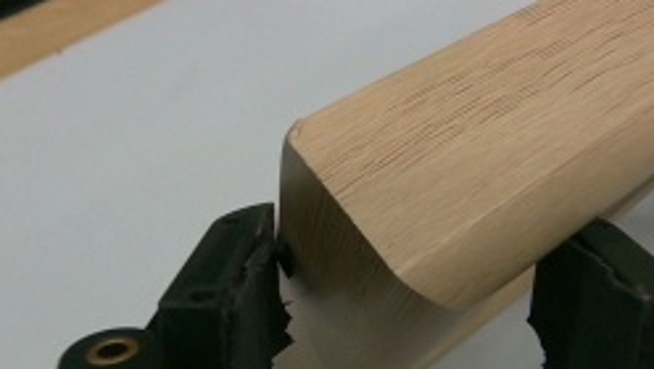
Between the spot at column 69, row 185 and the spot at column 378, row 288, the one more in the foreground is the spot at column 378, row 288.
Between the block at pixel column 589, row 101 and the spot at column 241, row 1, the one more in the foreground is the block at pixel column 589, row 101.
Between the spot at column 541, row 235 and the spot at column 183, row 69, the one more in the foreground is the spot at column 541, row 235.
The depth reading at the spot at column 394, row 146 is 3.1 inches.
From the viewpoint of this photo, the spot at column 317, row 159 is 3.1 inches away.
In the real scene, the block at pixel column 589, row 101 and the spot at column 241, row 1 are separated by 11.3 inches, point to point.
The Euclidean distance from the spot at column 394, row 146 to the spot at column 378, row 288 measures 0.8 inches.
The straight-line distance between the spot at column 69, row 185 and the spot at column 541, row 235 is 8.5 inches.
